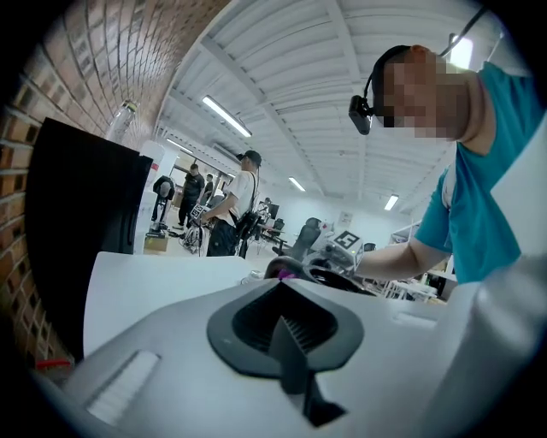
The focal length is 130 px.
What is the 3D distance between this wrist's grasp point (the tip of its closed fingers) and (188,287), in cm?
34.2

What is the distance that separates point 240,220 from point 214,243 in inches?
11.31

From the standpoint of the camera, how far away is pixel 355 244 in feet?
0.92

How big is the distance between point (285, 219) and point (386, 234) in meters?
3.55

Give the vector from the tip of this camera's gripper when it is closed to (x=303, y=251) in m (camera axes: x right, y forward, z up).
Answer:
(0.420, 1.882, -0.509)

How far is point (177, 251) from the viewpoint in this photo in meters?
1.76

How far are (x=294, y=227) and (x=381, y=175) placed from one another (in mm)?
3049

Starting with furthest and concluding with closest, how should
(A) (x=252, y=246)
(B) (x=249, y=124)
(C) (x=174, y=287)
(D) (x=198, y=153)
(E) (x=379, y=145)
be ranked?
(D) (x=198, y=153) → (A) (x=252, y=246) → (B) (x=249, y=124) → (E) (x=379, y=145) → (C) (x=174, y=287)

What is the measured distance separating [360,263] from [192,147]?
5.77 metres

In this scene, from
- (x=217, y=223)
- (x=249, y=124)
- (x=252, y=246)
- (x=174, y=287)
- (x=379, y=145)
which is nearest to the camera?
(x=174, y=287)

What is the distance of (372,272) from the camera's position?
300 mm

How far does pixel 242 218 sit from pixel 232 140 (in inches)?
128.43

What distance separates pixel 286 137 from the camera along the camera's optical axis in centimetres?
255.5

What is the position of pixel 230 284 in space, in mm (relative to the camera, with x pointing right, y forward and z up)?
(-156, 392, -228)

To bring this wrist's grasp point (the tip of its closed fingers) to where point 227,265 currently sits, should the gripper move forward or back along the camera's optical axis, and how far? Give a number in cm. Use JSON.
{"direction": "forward", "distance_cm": 41.0}

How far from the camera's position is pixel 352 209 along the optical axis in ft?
13.45

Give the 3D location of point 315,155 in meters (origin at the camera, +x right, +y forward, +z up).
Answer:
(1.016, 3.125, 1.606)

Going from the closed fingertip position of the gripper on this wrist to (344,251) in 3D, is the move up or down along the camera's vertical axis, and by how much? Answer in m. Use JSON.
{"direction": "down", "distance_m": 0.030}

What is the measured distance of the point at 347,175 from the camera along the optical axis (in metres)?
3.49

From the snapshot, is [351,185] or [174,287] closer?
[174,287]

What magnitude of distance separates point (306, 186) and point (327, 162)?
1414 millimetres

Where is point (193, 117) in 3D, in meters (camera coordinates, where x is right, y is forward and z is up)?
(-2.252, 2.633, 2.680)

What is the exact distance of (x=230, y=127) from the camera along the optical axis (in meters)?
2.88

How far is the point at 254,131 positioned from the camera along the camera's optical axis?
2873mm

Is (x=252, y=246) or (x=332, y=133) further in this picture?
(x=252, y=246)

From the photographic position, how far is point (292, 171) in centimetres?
446.6

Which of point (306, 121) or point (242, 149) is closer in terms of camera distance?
point (306, 121)
